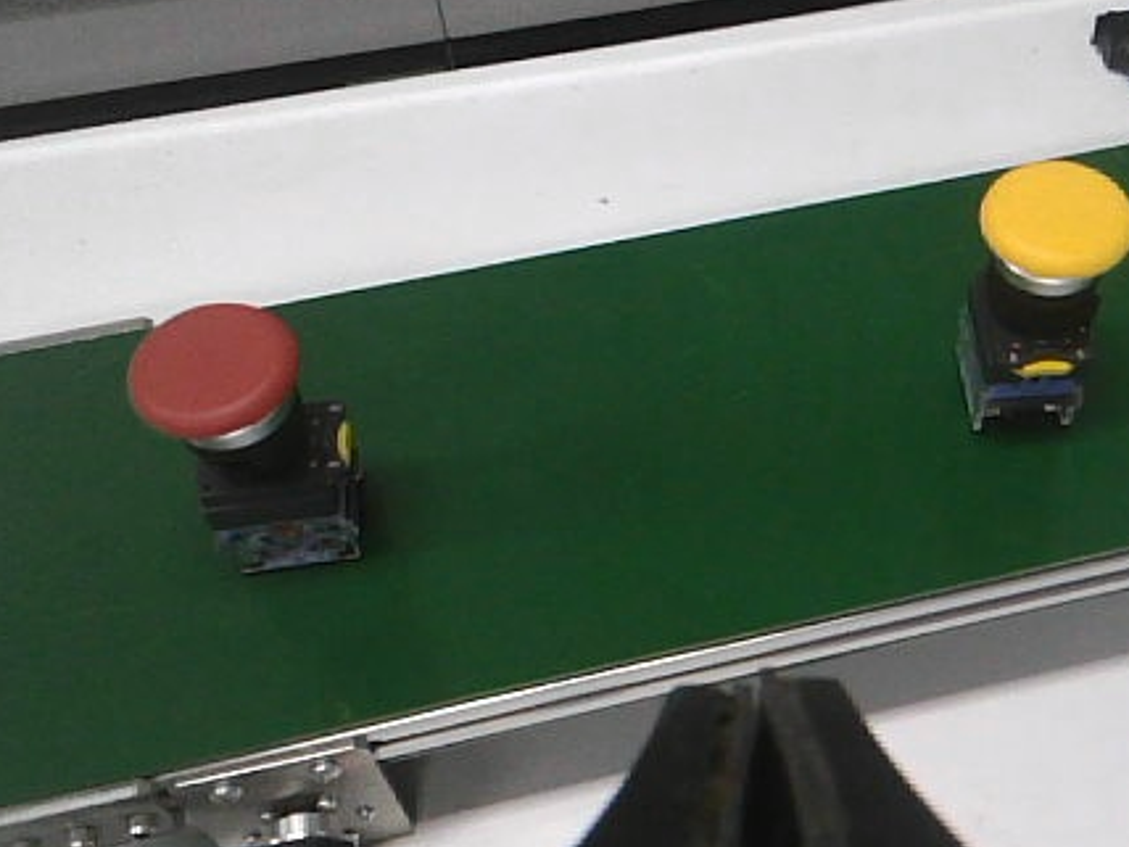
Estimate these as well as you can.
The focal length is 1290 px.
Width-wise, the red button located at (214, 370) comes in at 37 mm.
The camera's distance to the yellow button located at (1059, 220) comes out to 313 mm.
